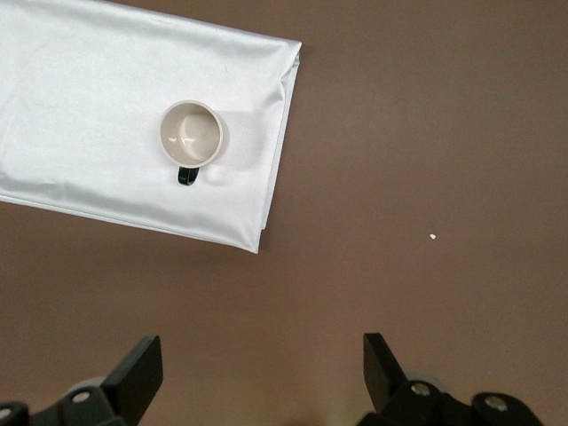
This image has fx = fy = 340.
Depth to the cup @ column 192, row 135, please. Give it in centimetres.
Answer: Estimated at 57.5 centimetres.
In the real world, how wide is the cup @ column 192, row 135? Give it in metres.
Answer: That'd be about 0.105 metres.
